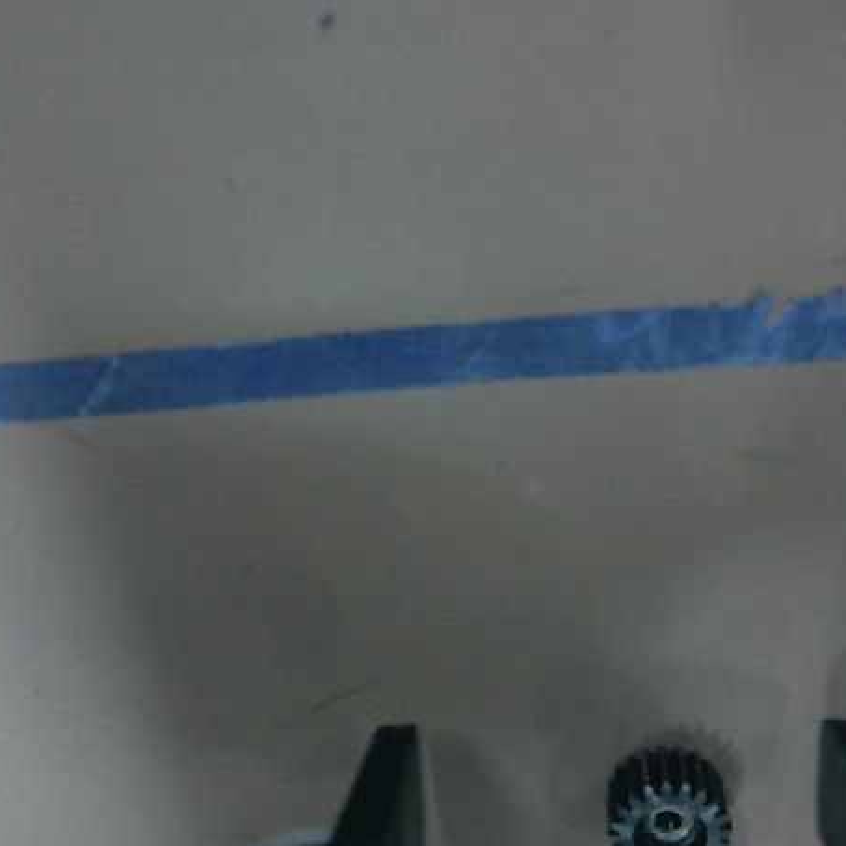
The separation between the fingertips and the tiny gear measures 1.2 cm.
